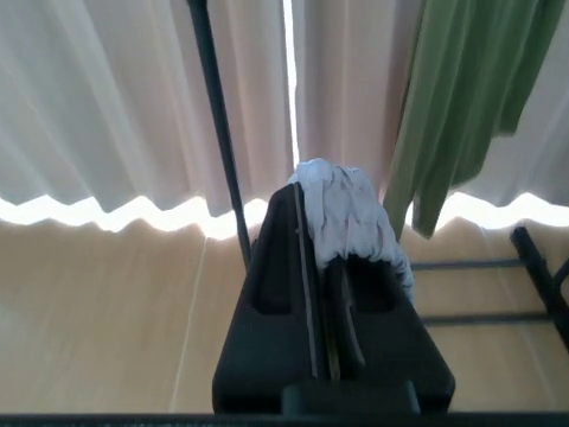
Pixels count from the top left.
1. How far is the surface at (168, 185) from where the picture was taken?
105.2 cm.
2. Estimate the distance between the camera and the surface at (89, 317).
Maybe 98.8 cm.
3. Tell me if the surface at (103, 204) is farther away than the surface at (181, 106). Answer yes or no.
Yes.
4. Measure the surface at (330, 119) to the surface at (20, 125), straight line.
They're about 73.2 cm apart.
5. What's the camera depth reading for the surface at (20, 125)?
Estimated at 90.0 cm.
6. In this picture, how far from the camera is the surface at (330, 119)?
Depth: 83.2 cm.
